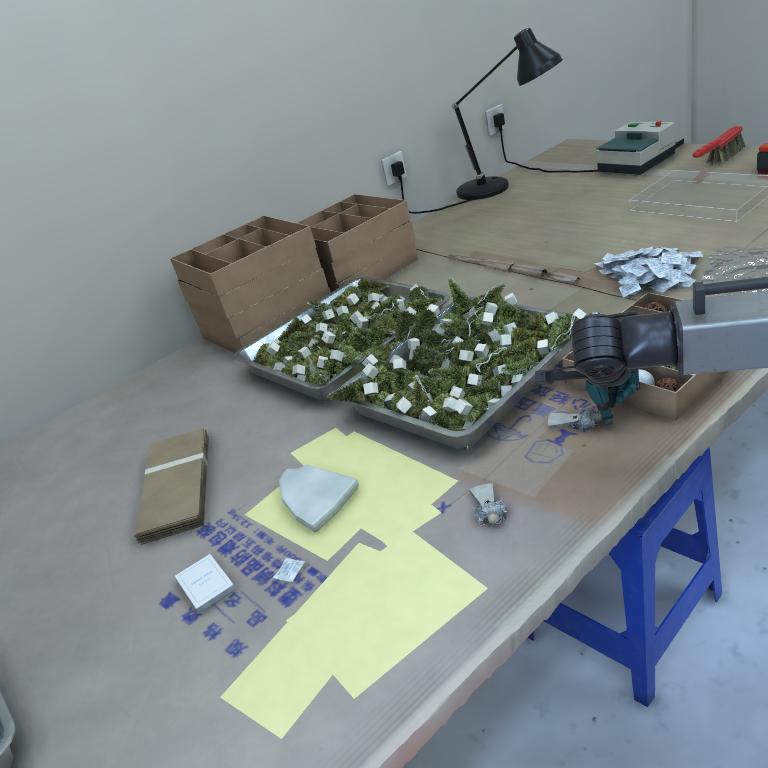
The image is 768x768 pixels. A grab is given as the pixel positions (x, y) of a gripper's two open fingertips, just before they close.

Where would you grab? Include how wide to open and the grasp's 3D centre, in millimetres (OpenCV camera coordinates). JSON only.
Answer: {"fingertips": [[180, 600], [230, 569]], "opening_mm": 84, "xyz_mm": [-269, 302, 1064]}

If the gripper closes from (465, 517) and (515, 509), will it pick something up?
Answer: Yes

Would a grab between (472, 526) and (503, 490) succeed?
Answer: No

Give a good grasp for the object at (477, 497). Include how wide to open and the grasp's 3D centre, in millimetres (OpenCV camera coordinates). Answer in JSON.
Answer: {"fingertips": [[460, 514], [515, 502]], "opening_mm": 85, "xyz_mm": [157, 187, 1064]}

